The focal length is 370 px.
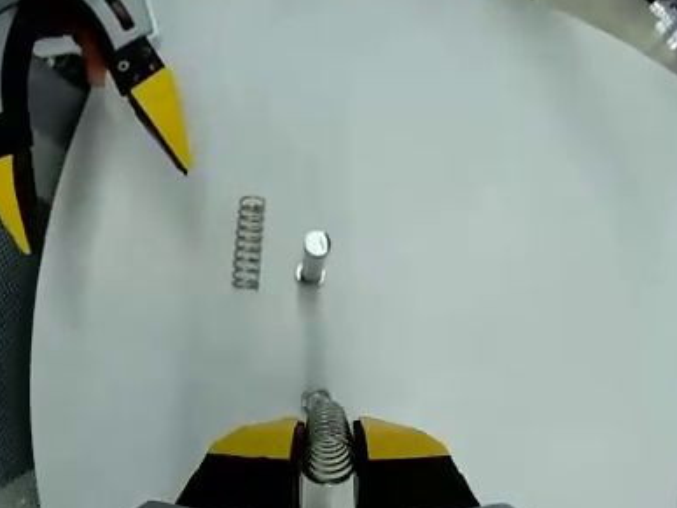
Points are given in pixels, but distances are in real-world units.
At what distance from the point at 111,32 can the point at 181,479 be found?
0.236 meters

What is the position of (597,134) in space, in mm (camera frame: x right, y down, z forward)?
(262, -121, 293)

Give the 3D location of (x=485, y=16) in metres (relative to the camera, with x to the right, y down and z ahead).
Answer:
(0.164, -0.258, 0.322)

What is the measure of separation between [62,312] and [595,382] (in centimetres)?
37.3

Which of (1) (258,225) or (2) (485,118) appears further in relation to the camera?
(2) (485,118)

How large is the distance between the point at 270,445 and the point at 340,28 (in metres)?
0.313

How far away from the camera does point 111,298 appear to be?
192mm

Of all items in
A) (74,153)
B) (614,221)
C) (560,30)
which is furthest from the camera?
(560,30)

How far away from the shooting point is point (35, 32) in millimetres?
122

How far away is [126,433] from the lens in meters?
0.169

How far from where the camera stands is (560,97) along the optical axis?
29.9cm

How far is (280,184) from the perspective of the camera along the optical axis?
22.7 centimetres

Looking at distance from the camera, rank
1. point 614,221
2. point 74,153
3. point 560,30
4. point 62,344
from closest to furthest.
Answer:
1. point 62,344
2. point 74,153
3. point 614,221
4. point 560,30

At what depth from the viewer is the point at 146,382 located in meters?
0.180

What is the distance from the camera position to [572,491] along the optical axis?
18.8cm

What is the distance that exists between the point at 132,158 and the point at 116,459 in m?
0.196

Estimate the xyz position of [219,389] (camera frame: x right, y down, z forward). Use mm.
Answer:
(-64, 74, 186)

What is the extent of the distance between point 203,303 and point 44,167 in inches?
6.86

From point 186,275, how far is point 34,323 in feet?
0.384

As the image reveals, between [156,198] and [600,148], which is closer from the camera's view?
[156,198]

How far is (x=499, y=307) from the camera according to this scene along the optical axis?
0.222 m

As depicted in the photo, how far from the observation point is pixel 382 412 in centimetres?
19.3

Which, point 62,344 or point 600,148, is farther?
point 600,148
